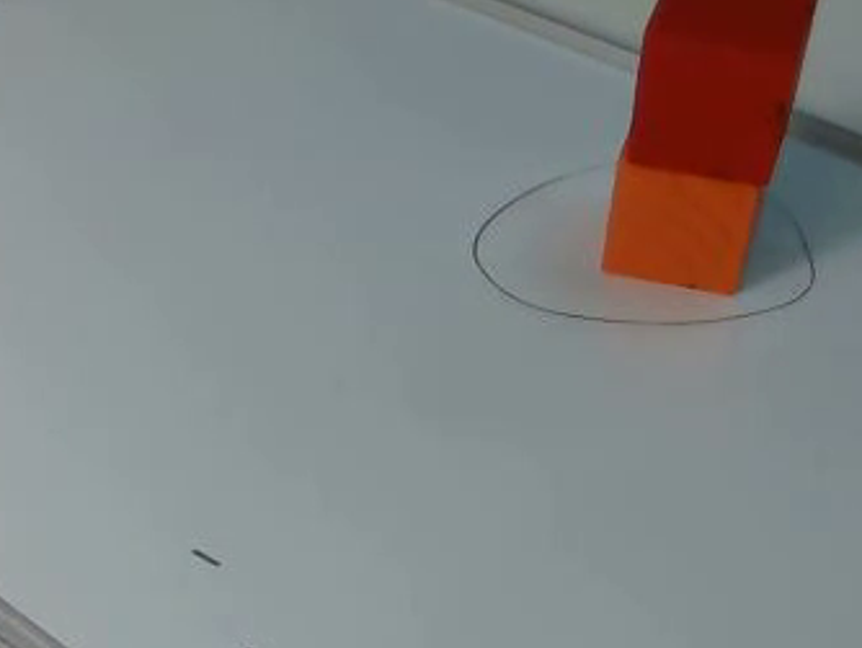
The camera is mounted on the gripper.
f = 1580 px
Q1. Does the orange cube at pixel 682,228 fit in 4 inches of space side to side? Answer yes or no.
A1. Yes.

